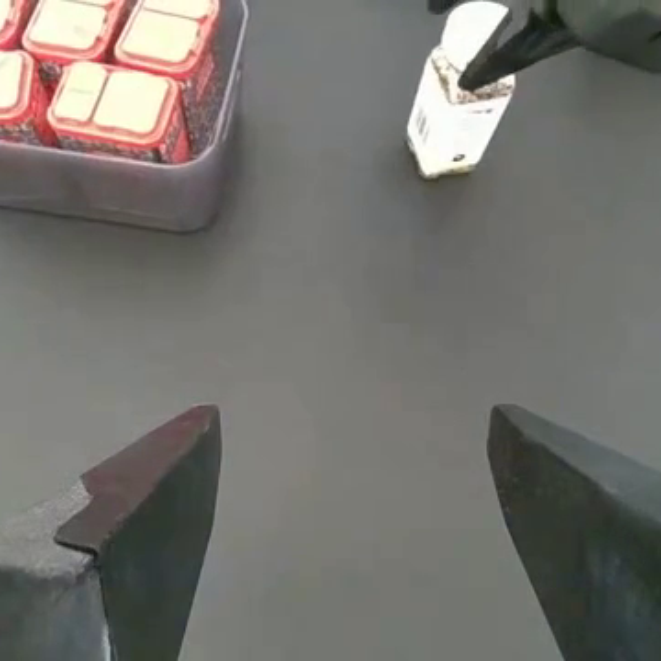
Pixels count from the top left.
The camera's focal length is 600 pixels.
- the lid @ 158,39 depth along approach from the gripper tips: 283mm.
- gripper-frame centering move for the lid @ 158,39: 91mm to the left / 100mm up.
